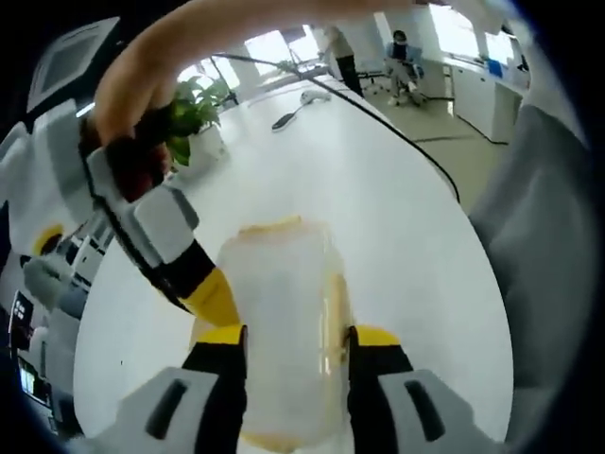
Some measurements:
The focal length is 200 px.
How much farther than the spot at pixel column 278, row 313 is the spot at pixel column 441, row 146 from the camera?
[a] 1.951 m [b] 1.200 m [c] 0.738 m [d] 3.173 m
b
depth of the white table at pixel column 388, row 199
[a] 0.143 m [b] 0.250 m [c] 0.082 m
b
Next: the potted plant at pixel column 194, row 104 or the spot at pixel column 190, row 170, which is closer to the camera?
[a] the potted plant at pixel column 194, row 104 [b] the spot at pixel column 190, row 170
a
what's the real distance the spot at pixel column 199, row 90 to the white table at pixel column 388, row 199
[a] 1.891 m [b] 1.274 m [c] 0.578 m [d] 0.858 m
c
